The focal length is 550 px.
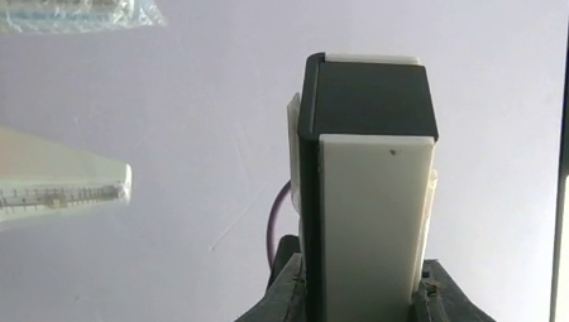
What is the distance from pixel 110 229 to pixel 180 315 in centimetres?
15.3

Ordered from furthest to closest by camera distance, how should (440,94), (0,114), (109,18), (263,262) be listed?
(440,94), (263,262), (0,114), (109,18)

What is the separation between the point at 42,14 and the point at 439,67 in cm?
60.0

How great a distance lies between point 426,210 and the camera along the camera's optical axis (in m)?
0.09

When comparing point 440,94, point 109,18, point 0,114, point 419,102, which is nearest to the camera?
point 419,102

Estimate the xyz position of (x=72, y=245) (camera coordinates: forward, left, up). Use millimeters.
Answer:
(769, 273, -113)

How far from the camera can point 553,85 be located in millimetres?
938

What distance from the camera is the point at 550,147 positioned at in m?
0.94

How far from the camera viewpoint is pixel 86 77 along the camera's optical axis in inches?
30.32

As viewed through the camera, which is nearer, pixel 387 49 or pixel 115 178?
pixel 115 178

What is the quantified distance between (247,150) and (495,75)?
444 millimetres

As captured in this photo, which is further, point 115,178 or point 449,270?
point 449,270

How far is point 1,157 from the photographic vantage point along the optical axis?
61.0cm

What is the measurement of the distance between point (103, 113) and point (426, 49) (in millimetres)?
492

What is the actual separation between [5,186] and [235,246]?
1.027 ft

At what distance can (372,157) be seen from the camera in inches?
3.41

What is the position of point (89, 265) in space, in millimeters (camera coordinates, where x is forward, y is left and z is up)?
(773, 255, -142)

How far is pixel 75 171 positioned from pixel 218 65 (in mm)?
267

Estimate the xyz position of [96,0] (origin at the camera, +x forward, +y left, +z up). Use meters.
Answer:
(0.493, 0.151, 0.131)

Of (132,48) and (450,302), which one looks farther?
(132,48)

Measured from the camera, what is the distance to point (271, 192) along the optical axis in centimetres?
82.7

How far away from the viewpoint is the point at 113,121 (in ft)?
2.55

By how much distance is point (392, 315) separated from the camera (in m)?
0.11
